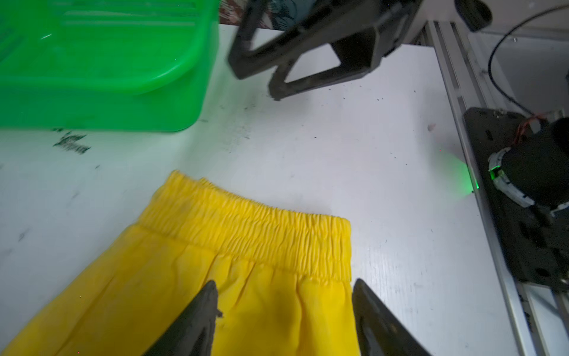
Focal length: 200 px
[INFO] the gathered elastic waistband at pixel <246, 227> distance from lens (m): 0.168
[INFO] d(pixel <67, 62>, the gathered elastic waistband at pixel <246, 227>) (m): 0.404
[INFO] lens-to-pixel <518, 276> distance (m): 0.182
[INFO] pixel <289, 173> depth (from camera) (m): 0.233
